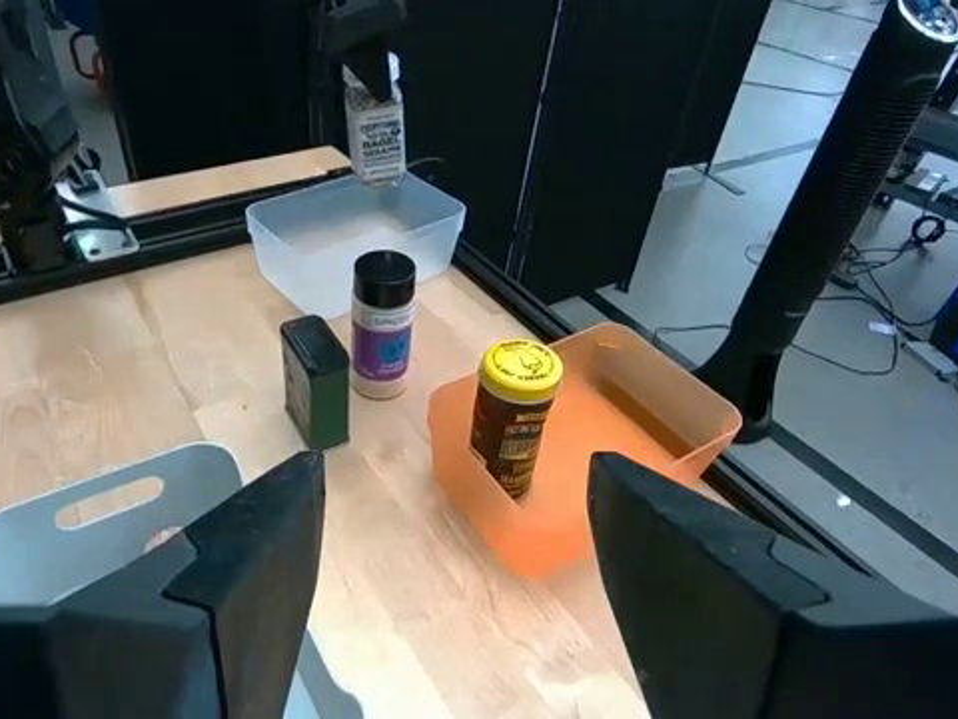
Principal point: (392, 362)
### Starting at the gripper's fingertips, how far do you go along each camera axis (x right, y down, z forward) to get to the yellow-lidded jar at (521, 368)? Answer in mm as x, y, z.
[66, -15, 277]

